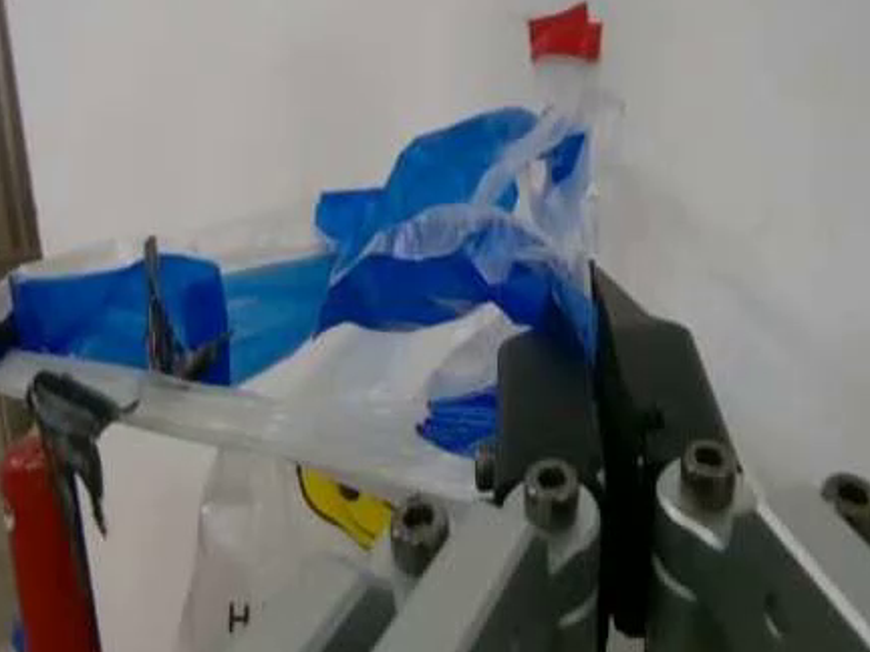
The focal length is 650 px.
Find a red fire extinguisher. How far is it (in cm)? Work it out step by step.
Position in the image: (47, 550)
Endpoints: (20, 615), (92, 603)
Size in the image = √((92 − 20)² + (615 − 603)²) = 73 px
Physical size ≈ 10.2 cm
Distance from the camera = focal length × physical size / size in the image = 650 × 10.2 / 73 = 90.8 cm
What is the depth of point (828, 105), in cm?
41.0
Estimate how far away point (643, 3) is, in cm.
46.1
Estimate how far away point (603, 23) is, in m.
0.476
